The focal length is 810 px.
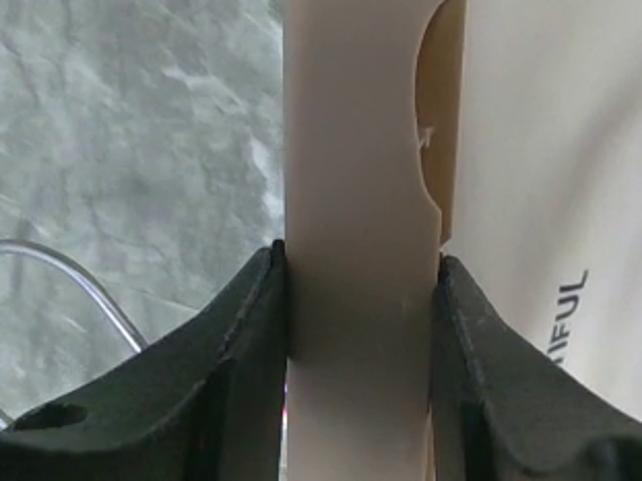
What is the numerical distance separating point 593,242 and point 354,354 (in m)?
0.065

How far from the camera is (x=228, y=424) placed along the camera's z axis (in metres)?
0.087

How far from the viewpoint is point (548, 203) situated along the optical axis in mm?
170

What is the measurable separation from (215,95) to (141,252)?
41 mm

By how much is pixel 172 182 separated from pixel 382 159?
0.076m

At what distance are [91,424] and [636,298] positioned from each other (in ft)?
0.430

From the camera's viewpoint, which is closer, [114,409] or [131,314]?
[114,409]

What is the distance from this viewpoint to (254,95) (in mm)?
177

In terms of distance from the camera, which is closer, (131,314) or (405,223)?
(405,223)

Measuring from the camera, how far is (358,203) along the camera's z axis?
5.02 inches

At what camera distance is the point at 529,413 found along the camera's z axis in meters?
0.076

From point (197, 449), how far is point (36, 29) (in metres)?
0.135

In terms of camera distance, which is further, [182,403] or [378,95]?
[378,95]

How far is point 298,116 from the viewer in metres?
0.125

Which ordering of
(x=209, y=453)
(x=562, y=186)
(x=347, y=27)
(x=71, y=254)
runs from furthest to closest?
1. (x=71, y=254)
2. (x=562, y=186)
3. (x=347, y=27)
4. (x=209, y=453)

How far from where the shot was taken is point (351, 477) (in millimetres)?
145

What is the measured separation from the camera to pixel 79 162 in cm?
18.9

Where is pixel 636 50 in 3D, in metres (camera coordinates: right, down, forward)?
(0.065, -0.039, 0.158)

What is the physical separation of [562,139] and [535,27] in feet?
0.079

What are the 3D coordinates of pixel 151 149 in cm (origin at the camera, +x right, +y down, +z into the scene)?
(-3.8, -2.1, 18.5)

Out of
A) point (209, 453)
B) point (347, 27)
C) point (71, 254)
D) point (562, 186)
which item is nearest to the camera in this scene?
point (209, 453)

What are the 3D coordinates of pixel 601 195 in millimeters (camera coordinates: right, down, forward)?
(60, -10, 167)

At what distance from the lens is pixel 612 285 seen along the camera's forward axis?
0.565 ft
